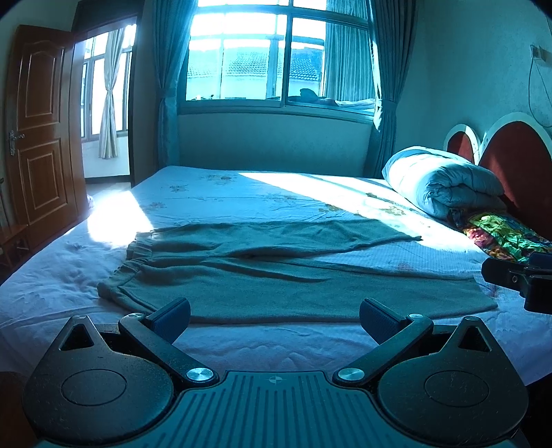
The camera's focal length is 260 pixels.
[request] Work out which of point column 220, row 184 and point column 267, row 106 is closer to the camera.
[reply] It looks like point column 220, row 184 is nearer.
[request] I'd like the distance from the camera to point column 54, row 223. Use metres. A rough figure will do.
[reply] That's 1.6 m.
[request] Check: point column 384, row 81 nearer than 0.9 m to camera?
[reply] no
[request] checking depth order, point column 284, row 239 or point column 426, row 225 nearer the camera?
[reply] Point column 284, row 239 is closer to the camera.
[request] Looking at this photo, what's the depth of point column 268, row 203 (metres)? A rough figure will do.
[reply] It's about 1.0 m away.
